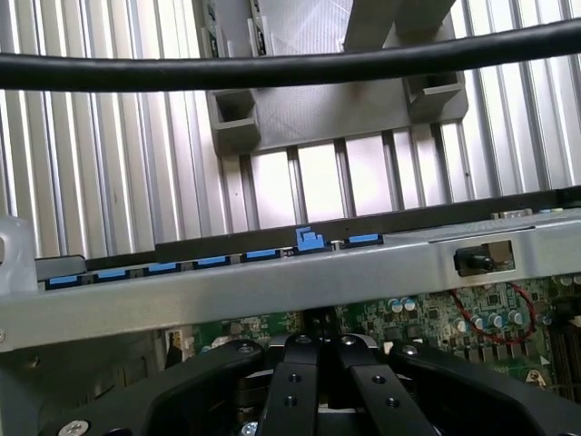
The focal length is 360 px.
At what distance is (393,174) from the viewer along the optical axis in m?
0.293

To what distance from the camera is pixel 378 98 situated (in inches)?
11.43

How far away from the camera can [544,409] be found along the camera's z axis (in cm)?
7.2

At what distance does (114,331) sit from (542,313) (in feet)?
0.940

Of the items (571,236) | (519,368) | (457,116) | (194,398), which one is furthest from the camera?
(457,116)

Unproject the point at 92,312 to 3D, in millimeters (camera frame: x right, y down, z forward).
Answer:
(-67, 31, 120)

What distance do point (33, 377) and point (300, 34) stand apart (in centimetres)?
28.6

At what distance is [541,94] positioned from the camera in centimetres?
29.2

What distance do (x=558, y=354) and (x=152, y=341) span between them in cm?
29.6

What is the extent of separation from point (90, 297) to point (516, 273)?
0.470ft

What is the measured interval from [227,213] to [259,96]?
0.326ft

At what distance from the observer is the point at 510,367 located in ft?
0.855

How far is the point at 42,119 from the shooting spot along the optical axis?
0.989 feet

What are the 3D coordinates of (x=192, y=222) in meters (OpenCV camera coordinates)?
(-0.080, 0.000, 0.293)

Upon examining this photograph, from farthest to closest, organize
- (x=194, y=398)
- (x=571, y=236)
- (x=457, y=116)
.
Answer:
1. (x=457, y=116)
2. (x=571, y=236)
3. (x=194, y=398)

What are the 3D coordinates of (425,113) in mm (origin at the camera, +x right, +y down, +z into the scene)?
(110, -88, 288)

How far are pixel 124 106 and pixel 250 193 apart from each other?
13.0 cm

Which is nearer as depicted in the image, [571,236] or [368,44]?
[571,236]

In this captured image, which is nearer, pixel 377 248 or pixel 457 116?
pixel 377 248

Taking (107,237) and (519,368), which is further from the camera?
(107,237)

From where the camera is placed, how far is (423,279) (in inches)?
4.63

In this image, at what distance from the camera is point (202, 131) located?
29.8cm

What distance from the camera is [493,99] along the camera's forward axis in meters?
0.293
